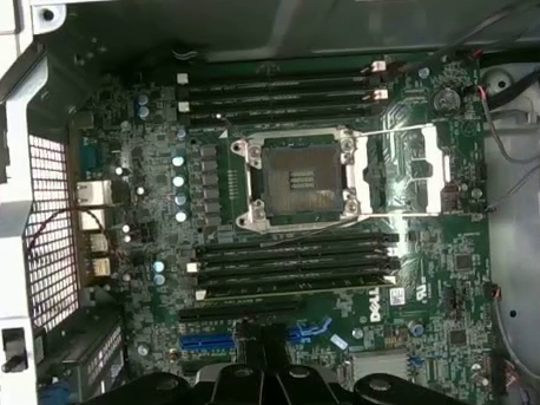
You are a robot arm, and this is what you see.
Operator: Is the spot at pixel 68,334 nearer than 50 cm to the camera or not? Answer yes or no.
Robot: yes
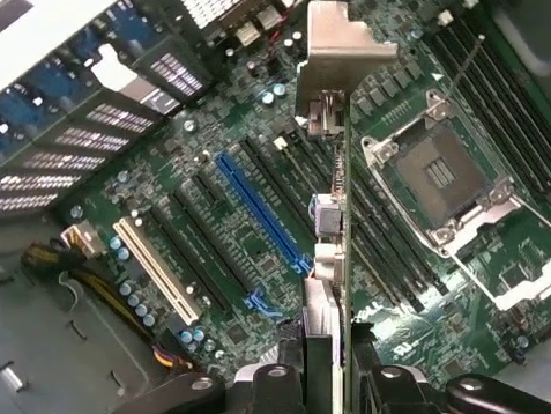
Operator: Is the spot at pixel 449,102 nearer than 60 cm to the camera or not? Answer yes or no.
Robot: yes
